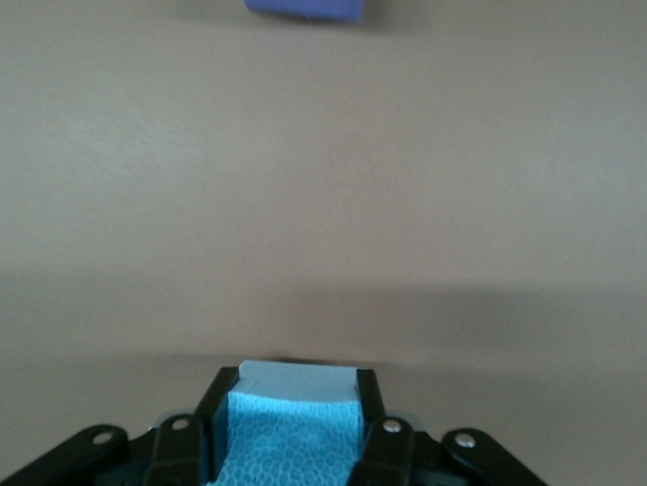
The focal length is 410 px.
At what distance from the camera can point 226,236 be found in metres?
0.215

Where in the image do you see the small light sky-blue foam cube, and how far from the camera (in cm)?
[294,436], 13.2 cm

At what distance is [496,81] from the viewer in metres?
0.214

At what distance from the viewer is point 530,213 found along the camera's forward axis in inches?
8.55

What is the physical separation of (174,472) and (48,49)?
22.2cm

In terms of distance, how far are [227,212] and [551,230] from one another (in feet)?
0.571

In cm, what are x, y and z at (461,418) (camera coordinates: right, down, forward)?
(7.5, 9.6, 22.1)

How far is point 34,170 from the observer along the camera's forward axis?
8.36 inches

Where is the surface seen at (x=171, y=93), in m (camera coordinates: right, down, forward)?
(-0.079, -0.078, 0.212)

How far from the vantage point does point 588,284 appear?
0.719ft

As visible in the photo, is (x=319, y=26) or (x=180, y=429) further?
(x=319, y=26)

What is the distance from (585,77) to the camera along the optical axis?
0.705 feet

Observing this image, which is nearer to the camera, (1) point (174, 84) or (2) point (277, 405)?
(2) point (277, 405)

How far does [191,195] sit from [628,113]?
0.238m

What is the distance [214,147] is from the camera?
21.3 cm

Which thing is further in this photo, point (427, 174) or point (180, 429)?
point (427, 174)

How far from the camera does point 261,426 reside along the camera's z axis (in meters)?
0.134

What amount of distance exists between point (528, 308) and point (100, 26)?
0.271 metres
